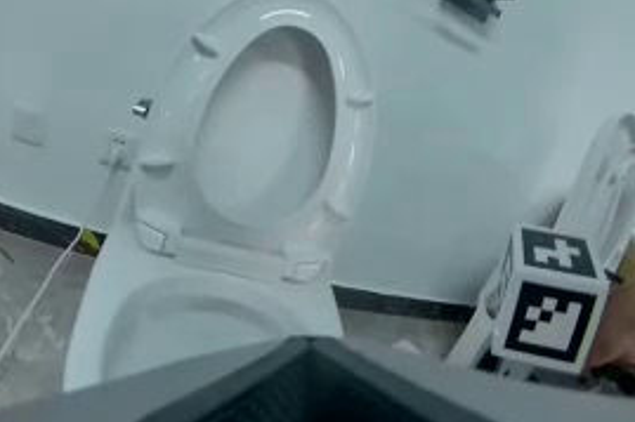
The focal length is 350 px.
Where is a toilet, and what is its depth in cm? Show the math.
Pixel: (256, 147)
Edges: (131, 181), (352, 219)
Size in the image = √((352 - 131)² + (219 - 181)²) = 224 px
Actual size ≈ 35.4 cm
Distance = focal length × actual size / size in the image = 350 × 35.4 / 224 = 55.3 cm
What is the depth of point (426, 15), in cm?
88.0
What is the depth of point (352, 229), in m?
1.072
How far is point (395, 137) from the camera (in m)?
0.990
